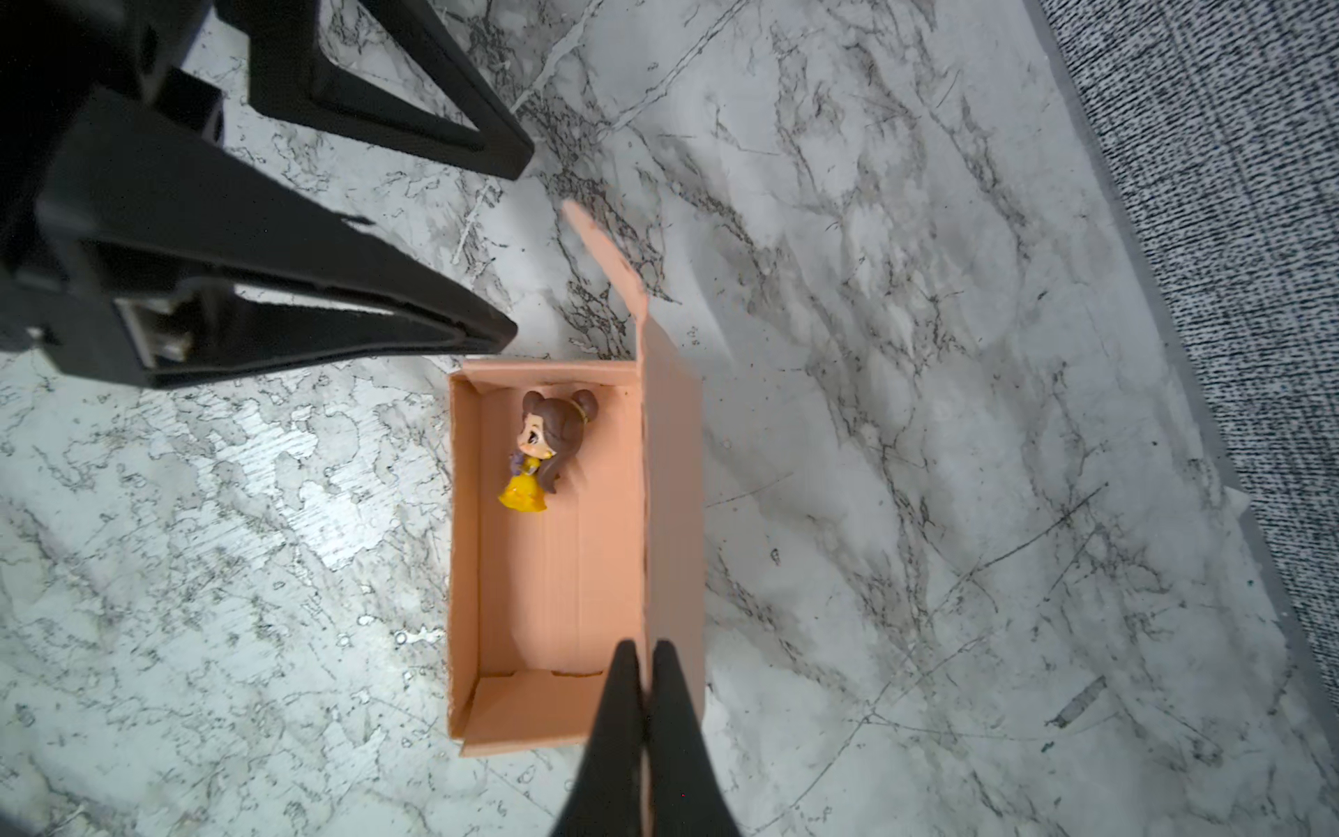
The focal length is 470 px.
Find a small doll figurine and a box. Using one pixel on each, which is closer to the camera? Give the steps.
Small doll figurine: pixel (555, 420), depth ~ 21.1 cm
Box: pixel (588, 573), depth ~ 24.0 cm
Comparison: 21.1 < 24.0
Answer: small doll figurine
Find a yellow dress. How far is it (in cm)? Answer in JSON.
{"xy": [523, 495], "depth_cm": 21.4}
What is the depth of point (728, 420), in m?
0.260
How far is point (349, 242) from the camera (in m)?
0.094
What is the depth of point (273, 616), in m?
0.229
